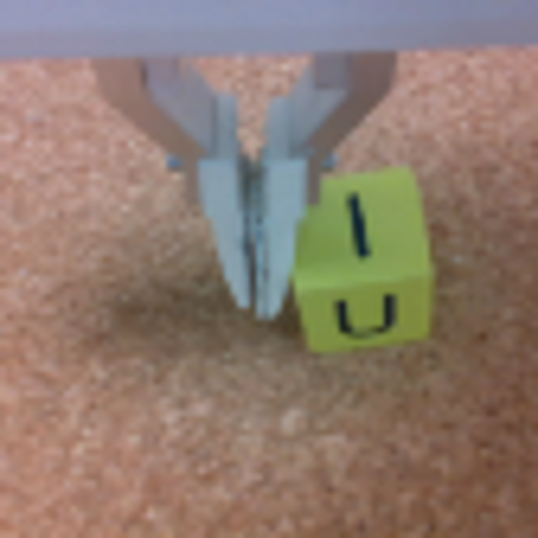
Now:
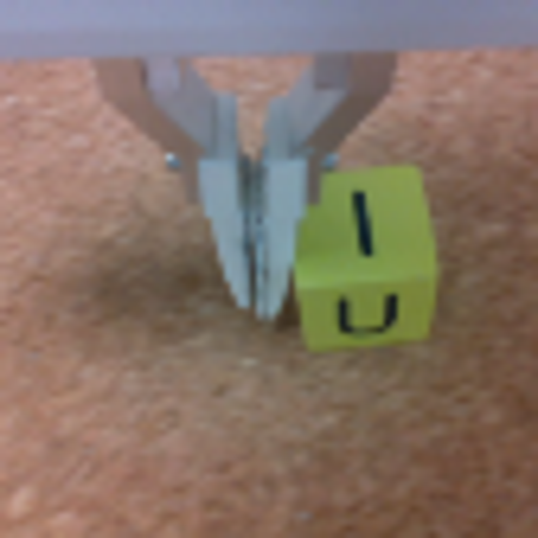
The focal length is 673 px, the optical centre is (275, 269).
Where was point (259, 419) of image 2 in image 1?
[522, 370]
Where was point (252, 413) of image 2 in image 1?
[515, 364]
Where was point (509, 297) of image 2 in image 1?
out of view
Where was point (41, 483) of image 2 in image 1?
[306, 409]
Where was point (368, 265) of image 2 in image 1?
moved
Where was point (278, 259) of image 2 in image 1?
moved
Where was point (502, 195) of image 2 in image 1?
out of view
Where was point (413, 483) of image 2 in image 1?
out of view
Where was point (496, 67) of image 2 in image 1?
out of view
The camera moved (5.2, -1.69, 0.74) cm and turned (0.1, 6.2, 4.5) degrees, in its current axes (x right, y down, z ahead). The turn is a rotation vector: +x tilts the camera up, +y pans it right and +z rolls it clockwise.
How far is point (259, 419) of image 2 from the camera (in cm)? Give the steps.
In image 1: (522, 370)
Lens distortion: small
With the camera's turn undone = (522, 370) rotated by (-0.1, -6.2, -4.5) degrees = (449, 352)
Shift in x = 449 - 259 = 190 px
Pixels from centre = 449 - 275 = 174 px
Depth = (focal length * move right - pixels from centre * move ahead) / shift = (673 * 5.2 - 174 * 0.74) / 190 = (3499.6 - 128.76) / 190 = 3370.84 / 190 = 17.7 cm
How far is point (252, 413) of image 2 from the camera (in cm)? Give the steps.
In image 1: (515, 364)
Lens distortion: small
With the camera's turn undone = (515, 364) rotated by (-0.1, -6.2, -4.5) degrees = (442, 346)
Shift in x = 442 - 252 = 190 px
Pixels from centre = 442 - 275 = 167 px
Depth = (focal length * move right - pixels from centre * move ahead) / shift = (673 * 5.2 - 167 * 0.74) / 190 = (3499.6 - 123.58) / 190 = 3376.02 / 190 = 17.8 cm
